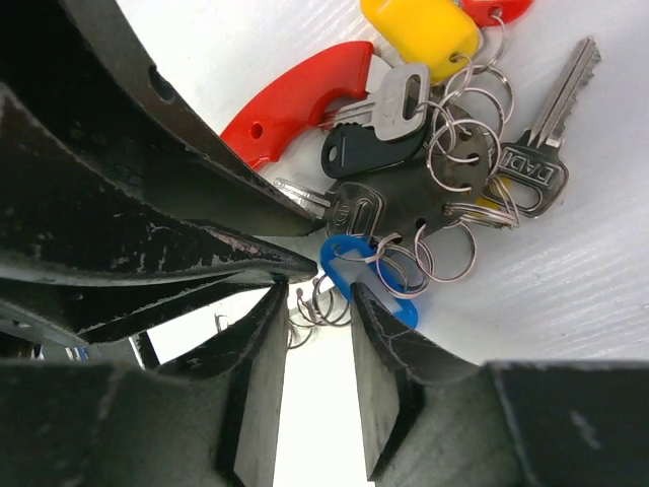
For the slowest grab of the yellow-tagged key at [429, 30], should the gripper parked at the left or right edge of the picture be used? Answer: Left
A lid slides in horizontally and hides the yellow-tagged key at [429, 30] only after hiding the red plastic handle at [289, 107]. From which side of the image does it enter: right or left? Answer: Left
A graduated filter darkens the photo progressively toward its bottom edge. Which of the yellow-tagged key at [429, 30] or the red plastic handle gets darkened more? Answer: The red plastic handle
